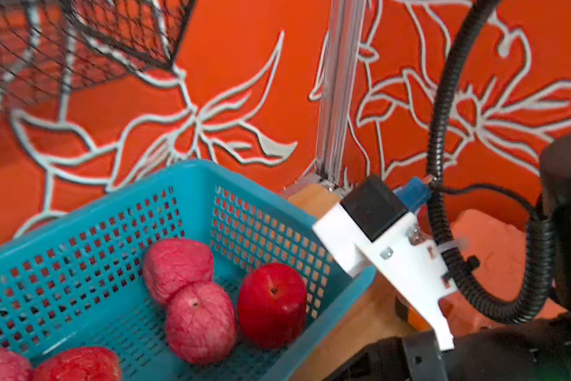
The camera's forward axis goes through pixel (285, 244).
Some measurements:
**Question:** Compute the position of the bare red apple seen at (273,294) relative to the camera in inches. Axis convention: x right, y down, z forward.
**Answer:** (-0.8, 2.0, 15.7)

